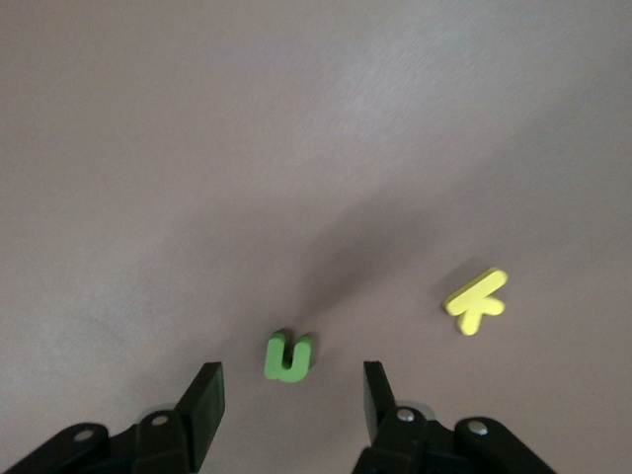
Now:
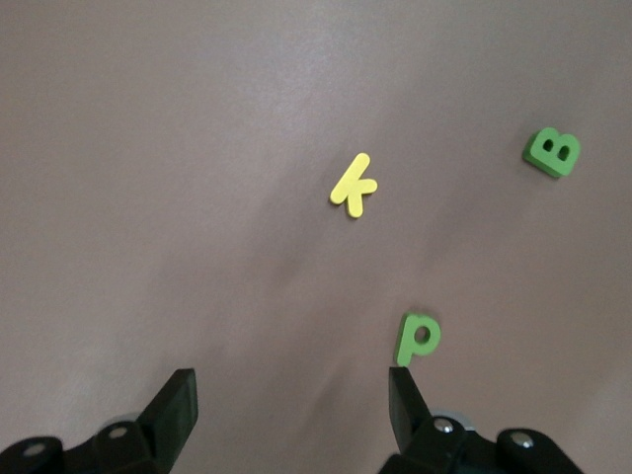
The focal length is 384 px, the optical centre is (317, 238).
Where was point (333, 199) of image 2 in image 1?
[448, 309]
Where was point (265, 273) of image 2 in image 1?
[350, 354]
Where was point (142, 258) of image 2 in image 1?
[235, 300]
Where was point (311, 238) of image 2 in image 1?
[410, 336]
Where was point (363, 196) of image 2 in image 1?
[484, 315]
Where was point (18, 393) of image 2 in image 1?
[88, 381]
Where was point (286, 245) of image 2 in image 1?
[382, 334]
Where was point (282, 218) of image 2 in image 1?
[388, 307]
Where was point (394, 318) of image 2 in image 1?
hidden
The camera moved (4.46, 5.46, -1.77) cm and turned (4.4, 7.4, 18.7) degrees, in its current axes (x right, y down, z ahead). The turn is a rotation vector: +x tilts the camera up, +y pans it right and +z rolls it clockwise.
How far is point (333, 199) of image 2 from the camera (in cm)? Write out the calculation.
In image 1: (448, 309)
Lens distortion: small
Corrected for the turn = (448, 309) rotated by (-4.4, -7.4, -18.7) degrees = (417, 299)
Parallax in y = 299 - 199 = 100 px
Pixels from centre = 299 - 238 = 61 px
Depth = (focal length * move down - pixels from centre * move ahead) / parallax = (384 * 5.46 - 61 * (-1.77)) / 100 = (2096.64 - (-107.97)) / 100 = 2204.61 / 100 = 22.0 cm
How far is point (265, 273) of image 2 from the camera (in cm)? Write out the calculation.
In image 1: (350, 354)
Lens distortion: small
Corrected for the turn = (350, 354) rotated by (-4.4, -7.4, -18.7) degrees = (342, 376)
Parallax in y = 376 - 273 = 103 px
Pixels from centre = 376 - 238 = 138 px
Depth = (focal length * move down - pixels from centre * move ahead) / parallax = (384 * 5.46 - 138 * (-1.77)) / 103 = (2096.64 - (-244.26)) / 103 = 2340.9 / 103 = 22.7 cm
